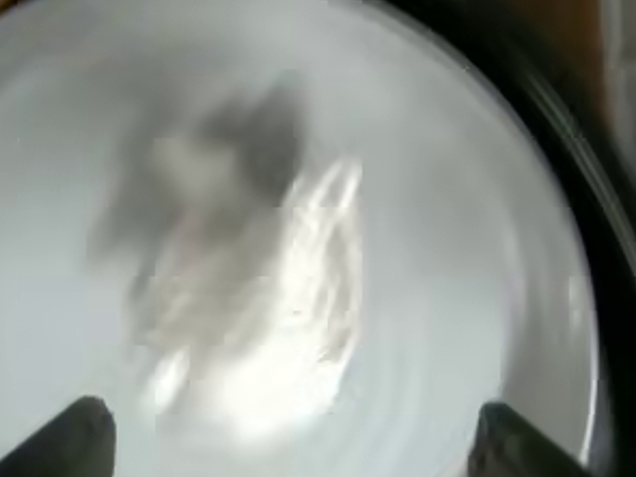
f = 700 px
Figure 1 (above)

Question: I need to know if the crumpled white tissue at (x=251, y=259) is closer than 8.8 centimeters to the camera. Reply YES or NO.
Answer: NO

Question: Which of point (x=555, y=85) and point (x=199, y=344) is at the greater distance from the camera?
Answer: point (x=199, y=344)

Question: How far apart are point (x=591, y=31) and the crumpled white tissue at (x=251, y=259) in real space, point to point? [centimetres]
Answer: 10.3 centimeters

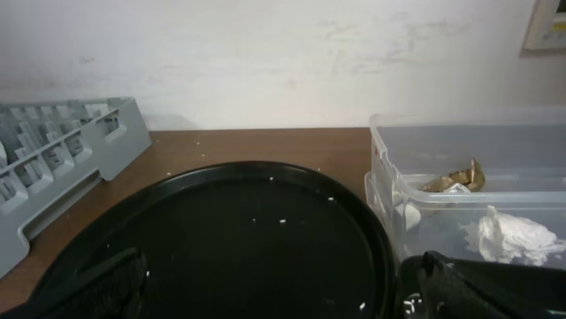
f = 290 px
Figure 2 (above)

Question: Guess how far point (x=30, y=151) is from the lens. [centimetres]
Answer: 58.6 centimeters

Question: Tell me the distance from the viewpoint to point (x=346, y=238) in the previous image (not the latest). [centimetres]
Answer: 17.8 centimeters

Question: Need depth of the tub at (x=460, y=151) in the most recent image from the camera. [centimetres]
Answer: 40.3 centimeters

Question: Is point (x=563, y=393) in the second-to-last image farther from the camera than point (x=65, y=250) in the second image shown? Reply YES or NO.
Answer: NO

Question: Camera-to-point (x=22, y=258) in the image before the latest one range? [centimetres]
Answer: 18.0 centimeters

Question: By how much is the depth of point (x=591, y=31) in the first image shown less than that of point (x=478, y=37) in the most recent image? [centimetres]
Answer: 33.8 centimeters

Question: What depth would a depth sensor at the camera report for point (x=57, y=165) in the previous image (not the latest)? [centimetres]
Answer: 17.6 centimeters

